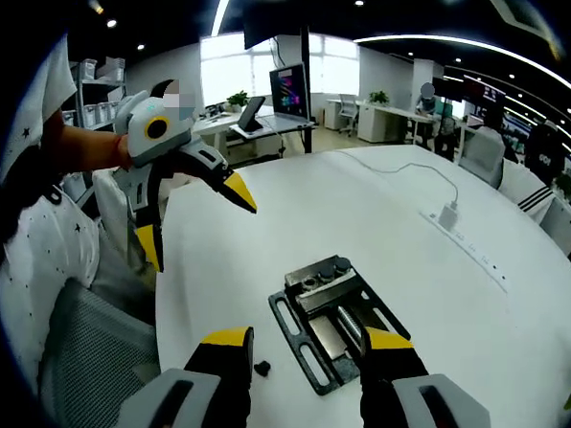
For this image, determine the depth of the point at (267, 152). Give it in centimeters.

264.3 cm

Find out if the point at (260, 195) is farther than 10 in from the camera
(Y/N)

Y

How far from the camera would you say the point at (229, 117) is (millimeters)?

2194 mm

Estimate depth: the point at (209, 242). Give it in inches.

14.7 in

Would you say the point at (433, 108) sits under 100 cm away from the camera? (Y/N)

N

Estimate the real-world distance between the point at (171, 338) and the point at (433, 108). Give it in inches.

155.0 in

